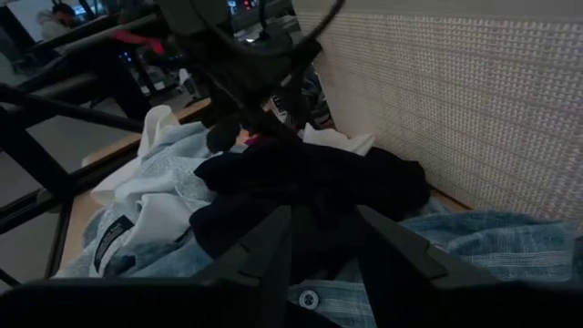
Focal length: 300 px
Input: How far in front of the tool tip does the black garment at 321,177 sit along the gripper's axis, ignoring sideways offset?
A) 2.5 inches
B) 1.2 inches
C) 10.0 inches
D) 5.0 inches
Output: D
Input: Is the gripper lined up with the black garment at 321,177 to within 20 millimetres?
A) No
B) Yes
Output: A
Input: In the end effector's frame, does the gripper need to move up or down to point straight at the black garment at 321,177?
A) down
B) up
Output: A
